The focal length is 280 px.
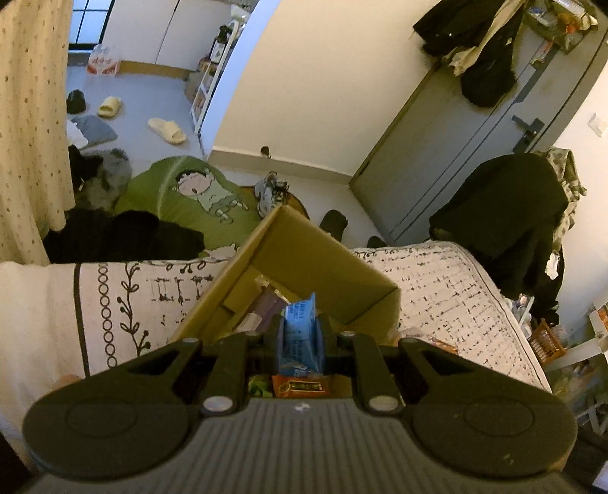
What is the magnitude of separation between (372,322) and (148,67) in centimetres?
229.3

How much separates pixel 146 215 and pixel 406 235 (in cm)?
123.6

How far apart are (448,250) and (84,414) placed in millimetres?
717

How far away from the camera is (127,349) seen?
0.201 metres

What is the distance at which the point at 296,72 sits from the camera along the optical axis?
103.1 centimetres

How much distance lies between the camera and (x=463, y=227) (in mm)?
721

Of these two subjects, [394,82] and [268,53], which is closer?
[268,53]

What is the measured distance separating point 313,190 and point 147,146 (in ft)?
2.882

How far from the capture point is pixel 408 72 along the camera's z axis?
1.191 m

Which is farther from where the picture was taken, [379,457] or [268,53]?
[268,53]

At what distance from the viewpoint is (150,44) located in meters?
1.431

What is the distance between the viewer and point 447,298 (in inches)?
19.70

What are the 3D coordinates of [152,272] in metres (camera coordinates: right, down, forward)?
(-0.147, 0.019, 0.254)

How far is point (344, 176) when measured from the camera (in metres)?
1.680

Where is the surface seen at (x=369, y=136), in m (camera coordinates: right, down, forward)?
(0.393, -0.674, 1.496)

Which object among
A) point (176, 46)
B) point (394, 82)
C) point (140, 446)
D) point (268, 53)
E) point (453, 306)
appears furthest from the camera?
point (176, 46)

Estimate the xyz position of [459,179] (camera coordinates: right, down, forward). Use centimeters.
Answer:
(76.7, -35.7, 118.0)

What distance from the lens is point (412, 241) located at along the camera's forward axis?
1.411 metres

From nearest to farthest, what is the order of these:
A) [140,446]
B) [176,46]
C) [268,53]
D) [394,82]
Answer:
[140,446]
[268,53]
[394,82]
[176,46]

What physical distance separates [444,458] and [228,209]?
109.8 cm

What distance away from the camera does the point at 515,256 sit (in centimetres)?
59.7

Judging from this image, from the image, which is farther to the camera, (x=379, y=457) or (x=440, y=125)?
(x=440, y=125)

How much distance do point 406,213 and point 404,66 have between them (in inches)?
31.72
